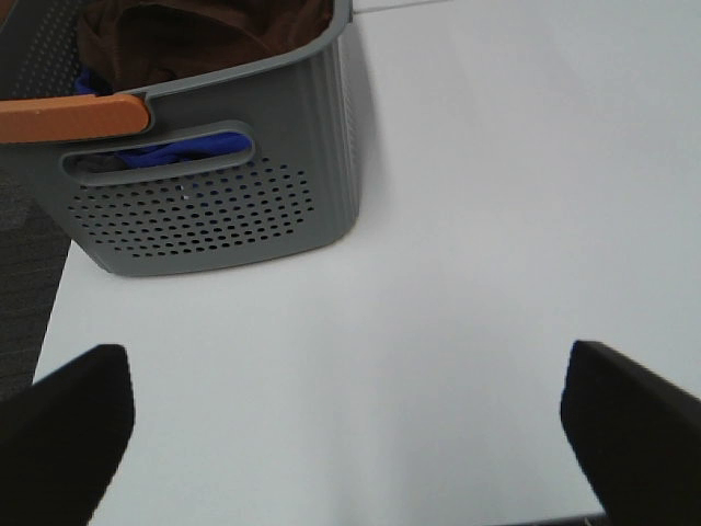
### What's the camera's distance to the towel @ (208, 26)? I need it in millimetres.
487

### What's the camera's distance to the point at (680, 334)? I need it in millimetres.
374

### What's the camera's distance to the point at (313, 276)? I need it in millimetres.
443

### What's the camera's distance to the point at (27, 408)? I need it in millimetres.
88

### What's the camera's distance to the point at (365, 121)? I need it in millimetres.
553

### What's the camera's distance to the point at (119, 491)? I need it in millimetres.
362

